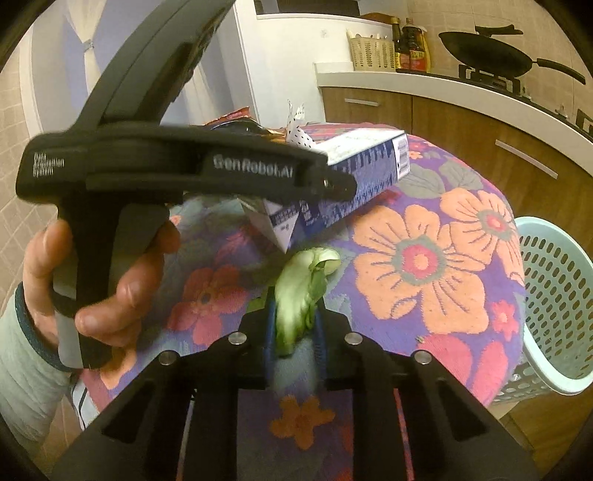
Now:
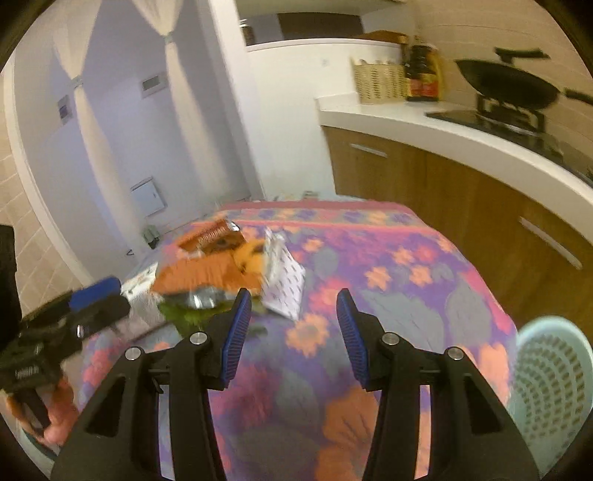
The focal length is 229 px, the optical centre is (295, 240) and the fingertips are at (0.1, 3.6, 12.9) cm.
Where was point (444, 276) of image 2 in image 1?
[434, 157]
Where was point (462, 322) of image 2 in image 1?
[456, 178]
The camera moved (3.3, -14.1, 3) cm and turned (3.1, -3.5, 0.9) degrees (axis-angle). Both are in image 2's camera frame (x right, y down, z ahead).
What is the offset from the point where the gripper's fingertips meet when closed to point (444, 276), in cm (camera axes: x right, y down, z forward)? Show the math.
In image 1: (434, 157)
Lens distortion: too large to triangulate
Depth by eye ≈ 21.2 cm
Right of the camera ≈ 16.5 cm
Down from the camera ≈ 4.0 cm
From the fingertips = (right, down, depth) - fingertips = (16.5, 4.0, 21.2) - (0.1, 3.6, 12.9) = (16.4, 0.4, 8.3) cm
Between the fingers? no
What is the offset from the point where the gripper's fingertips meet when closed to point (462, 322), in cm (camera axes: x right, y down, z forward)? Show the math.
In image 1: (456, 178)
Lens distortion: too large to triangulate
Depth by eye ≈ 16.6 cm
Right of the camera ≈ 16.1 cm
Down from the camera ≈ 7.8 cm
From the fingertips = (right, down, depth) - fingertips = (16.1, 7.8, 16.6) - (0.1, 3.6, 12.9) = (16.0, 4.2, 3.7) cm
Between the fingers? no
